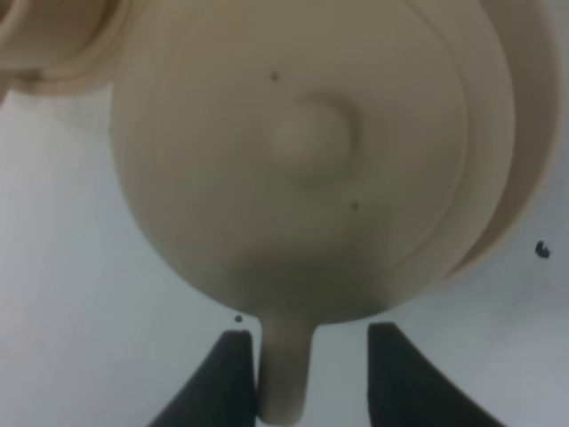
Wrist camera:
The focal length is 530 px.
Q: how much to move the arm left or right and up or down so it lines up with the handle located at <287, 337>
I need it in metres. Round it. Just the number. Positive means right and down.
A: +0.00, -0.01
